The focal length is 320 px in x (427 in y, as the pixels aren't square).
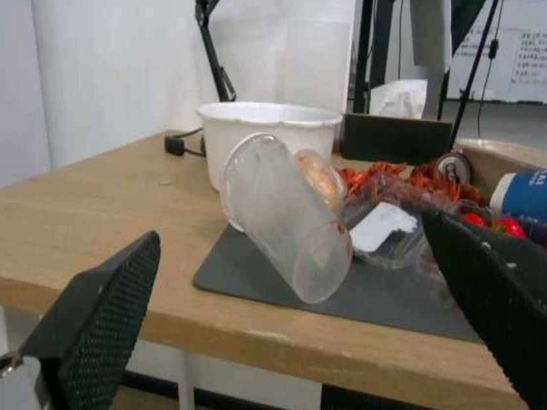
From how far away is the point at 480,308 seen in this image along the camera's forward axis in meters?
0.091

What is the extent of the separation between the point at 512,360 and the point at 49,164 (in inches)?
45.05

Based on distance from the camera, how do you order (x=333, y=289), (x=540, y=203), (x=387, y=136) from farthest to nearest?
(x=387, y=136) > (x=540, y=203) > (x=333, y=289)

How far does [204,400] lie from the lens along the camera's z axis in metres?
1.084

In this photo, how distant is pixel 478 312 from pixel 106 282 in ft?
0.339

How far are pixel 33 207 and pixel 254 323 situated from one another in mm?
331

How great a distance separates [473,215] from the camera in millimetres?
367

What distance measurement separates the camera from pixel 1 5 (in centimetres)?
77.7

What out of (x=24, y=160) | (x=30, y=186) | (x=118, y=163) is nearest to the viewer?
(x=30, y=186)

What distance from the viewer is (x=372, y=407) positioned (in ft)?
3.506

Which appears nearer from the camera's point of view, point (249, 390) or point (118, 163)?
point (118, 163)

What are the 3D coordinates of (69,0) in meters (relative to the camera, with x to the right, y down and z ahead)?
(-0.573, -0.430, 0.856)

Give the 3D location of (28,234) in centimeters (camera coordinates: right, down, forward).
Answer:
(-26.6, 2.4, 33.1)

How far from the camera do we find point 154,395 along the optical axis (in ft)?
3.660

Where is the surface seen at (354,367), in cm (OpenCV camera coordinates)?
(5.5, 8.4, 21.9)

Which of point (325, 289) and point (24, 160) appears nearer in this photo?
point (325, 289)

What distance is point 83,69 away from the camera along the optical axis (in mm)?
898

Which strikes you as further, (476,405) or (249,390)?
(249,390)

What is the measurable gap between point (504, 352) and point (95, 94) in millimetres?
1049

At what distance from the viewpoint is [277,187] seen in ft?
0.913

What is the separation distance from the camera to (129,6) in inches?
32.88

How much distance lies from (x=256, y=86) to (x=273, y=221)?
23.94 inches

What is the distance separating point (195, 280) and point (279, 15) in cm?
64.3
